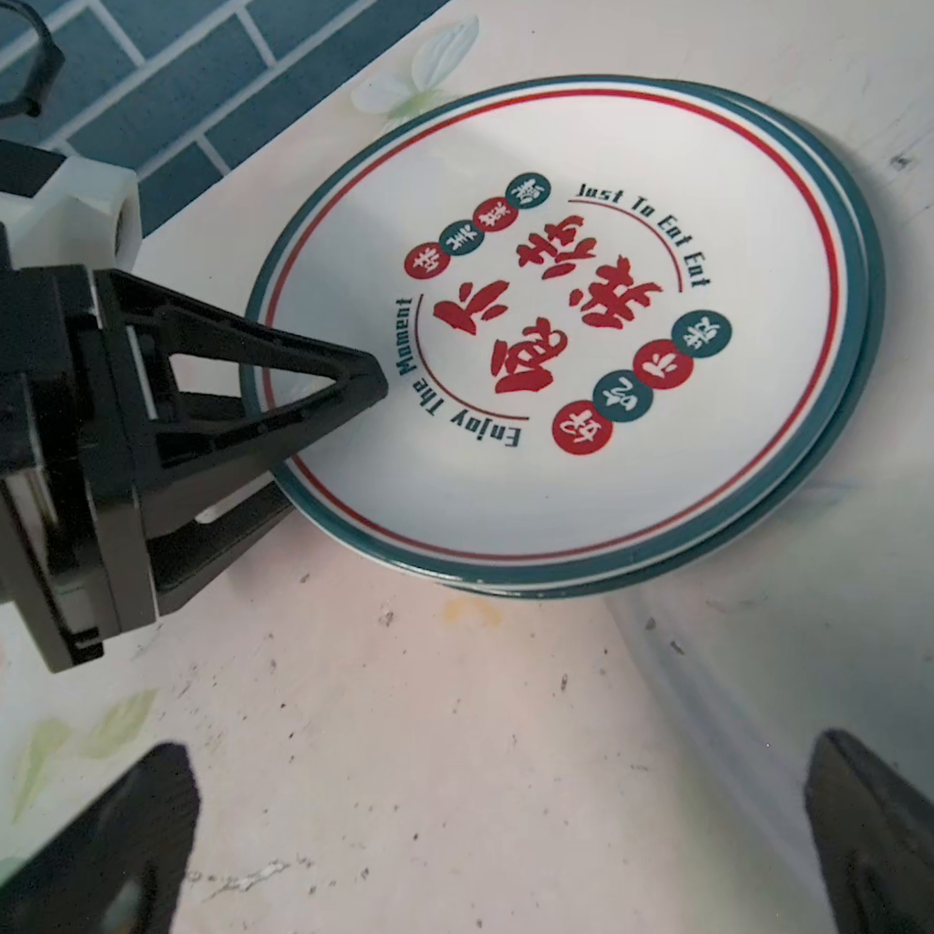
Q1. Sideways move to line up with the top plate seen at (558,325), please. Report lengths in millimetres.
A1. right: 27

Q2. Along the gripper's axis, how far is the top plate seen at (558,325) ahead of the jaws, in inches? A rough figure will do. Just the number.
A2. 6

